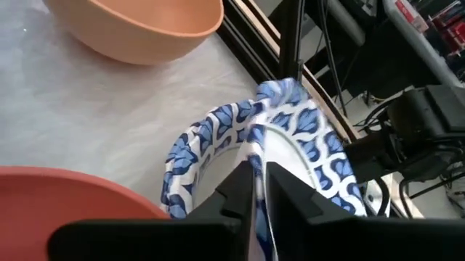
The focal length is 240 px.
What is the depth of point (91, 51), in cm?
20.5
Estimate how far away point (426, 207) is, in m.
2.70
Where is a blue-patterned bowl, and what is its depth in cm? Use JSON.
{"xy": [283, 94], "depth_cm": 14.8}
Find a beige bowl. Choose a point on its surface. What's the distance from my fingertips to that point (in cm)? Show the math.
Where the fingertips would meet: at (258, 172), depth: about 10.9 cm
Beige bowl: at (144, 32), depth: about 15.3 cm
Forward = object depth - fingertip depth = 15.3 - 10.9 = 4.4 cm
Right of the fingertips: about -7.0 cm
Down from the fingertips: about -8.4 cm
Total distance = sqrt(forward^2 + right^2 + down^2) = sqrt(4.4^2 + (-7.0)^2 + (-8.4)^2) = 11.8 cm
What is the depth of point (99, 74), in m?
0.20
